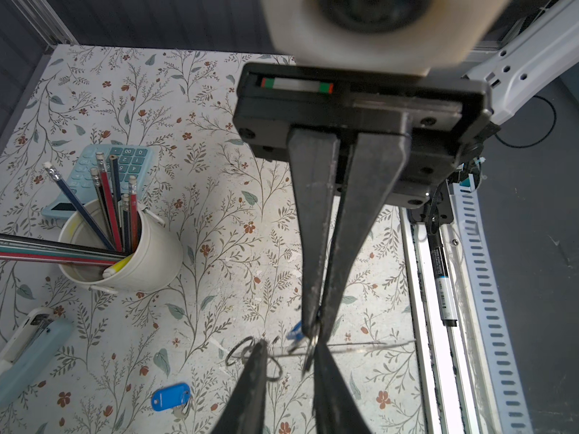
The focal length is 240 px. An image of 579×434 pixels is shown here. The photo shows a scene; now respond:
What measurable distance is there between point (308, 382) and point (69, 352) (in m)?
0.328

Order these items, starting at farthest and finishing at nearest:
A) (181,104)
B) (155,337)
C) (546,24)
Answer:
(181,104), (155,337), (546,24)

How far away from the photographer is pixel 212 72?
507mm

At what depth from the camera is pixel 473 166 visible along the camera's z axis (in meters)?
0.440

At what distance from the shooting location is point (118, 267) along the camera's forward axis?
10.81 inches

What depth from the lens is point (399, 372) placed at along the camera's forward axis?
1.089 ft

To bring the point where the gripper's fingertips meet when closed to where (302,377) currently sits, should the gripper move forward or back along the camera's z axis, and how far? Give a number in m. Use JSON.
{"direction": "forward", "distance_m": 0.231}

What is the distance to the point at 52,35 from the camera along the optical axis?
54.1cm

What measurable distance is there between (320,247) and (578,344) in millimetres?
496

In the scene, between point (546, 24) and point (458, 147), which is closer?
point (458, 147)

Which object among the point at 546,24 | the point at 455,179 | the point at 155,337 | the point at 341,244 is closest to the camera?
the point at 341,244

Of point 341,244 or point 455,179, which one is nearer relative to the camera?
point 341,244

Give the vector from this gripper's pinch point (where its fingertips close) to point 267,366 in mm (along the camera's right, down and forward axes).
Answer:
(-28, 139, 237)

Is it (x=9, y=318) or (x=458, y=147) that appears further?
(x=9, y=318)

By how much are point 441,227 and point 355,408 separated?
0.407 metres

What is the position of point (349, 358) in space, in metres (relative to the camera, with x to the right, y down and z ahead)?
(0.082, 0.183, 0.336)

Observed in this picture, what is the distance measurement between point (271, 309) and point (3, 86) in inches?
25.44

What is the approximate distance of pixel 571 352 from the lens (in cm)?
34.3

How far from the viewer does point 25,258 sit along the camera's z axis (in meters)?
0.236

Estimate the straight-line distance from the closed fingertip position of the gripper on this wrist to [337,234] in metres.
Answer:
0.049

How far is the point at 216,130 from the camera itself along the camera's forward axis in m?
0.459

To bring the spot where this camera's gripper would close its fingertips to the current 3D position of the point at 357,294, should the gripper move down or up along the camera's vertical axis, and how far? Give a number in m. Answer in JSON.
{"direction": "down", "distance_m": 0.058}

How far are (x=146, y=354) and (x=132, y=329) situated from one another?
39 mm

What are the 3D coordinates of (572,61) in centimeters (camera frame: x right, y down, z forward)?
(28.4, -14.6, 24.5)

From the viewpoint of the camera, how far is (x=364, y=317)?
0.355 m

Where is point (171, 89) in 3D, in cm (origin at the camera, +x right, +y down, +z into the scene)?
(-23.7, -24.0, 49.0)

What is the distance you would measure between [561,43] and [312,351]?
0.357 metres
